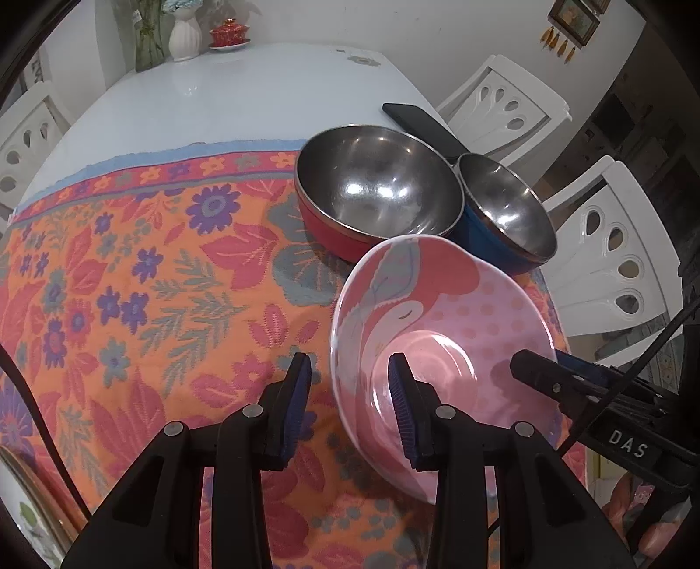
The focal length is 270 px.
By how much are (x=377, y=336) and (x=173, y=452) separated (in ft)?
0.408

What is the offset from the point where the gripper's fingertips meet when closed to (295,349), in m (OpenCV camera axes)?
(-0.033, 0.002, 0.038)

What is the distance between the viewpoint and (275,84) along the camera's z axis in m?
0.346

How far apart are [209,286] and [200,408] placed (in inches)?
3.33

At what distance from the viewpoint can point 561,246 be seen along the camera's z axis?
1.341 feet

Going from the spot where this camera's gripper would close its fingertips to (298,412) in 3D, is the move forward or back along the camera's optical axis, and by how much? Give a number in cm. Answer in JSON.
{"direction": "back", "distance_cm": 4.1}

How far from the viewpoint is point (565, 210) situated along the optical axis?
41.1cm

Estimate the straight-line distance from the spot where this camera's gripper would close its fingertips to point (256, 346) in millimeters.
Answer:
67

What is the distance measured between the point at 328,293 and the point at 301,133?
21.6 cm

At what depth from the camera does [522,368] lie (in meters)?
0.132

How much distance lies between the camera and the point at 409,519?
0.425 ft

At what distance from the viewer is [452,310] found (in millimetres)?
174

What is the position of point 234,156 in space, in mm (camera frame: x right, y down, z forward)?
(-118, -142, 237)

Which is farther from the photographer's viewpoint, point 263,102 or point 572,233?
point 572,233

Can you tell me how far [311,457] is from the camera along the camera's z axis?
0.463ft

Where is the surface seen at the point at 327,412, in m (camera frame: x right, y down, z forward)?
(-0.012, 0.075, 0.155)

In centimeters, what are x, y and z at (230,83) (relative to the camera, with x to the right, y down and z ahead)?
(-20.6, -37.0, 33.5)

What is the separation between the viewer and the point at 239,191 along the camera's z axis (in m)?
0.215

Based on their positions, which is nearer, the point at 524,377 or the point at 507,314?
the point at 524,377

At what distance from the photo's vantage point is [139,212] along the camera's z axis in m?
0.186

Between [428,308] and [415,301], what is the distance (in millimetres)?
16

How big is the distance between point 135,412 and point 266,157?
0.256 m

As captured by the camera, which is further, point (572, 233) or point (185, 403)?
point (572, 233)

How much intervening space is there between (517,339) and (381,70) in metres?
0.645

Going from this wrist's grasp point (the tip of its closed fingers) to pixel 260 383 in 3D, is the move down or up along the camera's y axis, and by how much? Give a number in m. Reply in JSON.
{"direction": "down", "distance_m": 0.022}

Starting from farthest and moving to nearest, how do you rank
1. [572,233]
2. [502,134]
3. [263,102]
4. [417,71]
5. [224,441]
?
[417,71] → [502,134] → [572,233] → [263,102] → [224,441]

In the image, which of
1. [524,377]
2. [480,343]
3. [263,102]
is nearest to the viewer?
[524,377]
